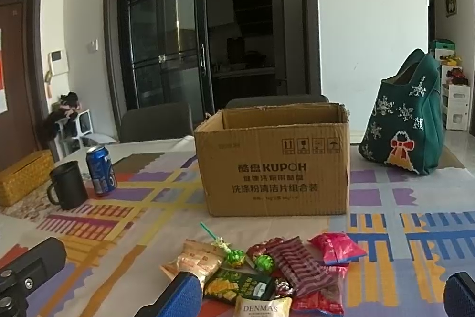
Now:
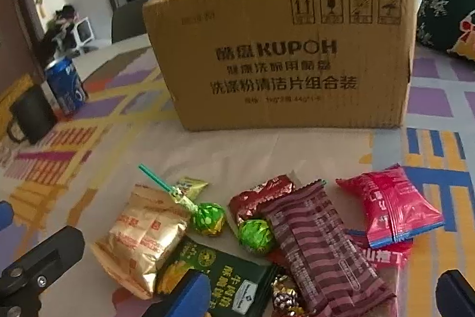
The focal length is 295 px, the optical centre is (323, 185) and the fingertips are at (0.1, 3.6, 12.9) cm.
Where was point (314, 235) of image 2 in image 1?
[296, 259]
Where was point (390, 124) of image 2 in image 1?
[339, 212]
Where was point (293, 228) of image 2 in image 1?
[285, 257]
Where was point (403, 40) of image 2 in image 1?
[342, 162]
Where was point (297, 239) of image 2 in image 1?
[287, 261]
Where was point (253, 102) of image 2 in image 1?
[257, 199]
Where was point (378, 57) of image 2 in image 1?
[328, 172]
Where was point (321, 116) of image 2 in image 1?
[297, 208]
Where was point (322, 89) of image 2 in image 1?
[298, 191]
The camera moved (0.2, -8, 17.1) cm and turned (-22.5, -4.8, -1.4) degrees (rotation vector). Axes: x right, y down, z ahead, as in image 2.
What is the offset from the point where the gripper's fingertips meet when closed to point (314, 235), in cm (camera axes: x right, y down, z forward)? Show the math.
Match in image 1: (296, 259)
Lens distortion: small
Corrected for the turn = (296, 259) rotated by (22.5, 4.8, 1.4) degrees = (321, 141)
Disparity in y = 141 - 235 = -94 px
Pixels from centre = 141 - 185 = -44 px
Depth = (focal length * move down - pixels from centre * move ahead) / disparity = (295 * (-8) - (-44) * 17.1) / (-94) = (-2360 - (-752.4)) / (-94) = -1607.6 / (-94) = 17.1 cm
Right of the camera = (x - centre x) * depth / focal length = (314 - 323) * 17.1 / 295 = -0.5 cm
Down from the camera = (y - centre y) * depth / focal length = (235 - 185) * 17.1 / 295 = 2.9 cm
From the fingertips = (right, down, depth) - fingertips = (-0.5, 2.9, 17.1) - (0.1, 3.6, 12.9) = (-0.6, -0.7, 4.2) cm
Would closing now pinch that exact spot? no
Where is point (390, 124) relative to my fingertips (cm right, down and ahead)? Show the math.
Match in image 1: (339, 212)
Lens distortion: small
Corrected for the turn = (339, 212) rotated by (22.5, 4.8, 1.4) degrees = (366, 94)
Disparity in y = 94 - 124 = -30 px
Pixels from centre = 94 - 185 = -91 px
Depth = (focal length * move down - pixels from centre * move ahead) / disparity = (295 * (-8) - (-91) * 17.1) / (-30) = (-2360 - (-1556.1)) / (-30) = -803.9 / (-30) = 26.8 cm
Right of the camera: about 6.3 cm
Down from the camera: about -5.7 cm
From the fingertips = (right, down, depth) - fingertips = (6.3, -5.7, 26.8) - (0.1, 3.6, 12.9) = (6.2, -9.3, 13.9) cm
Would closing now pinch that exact spot? no
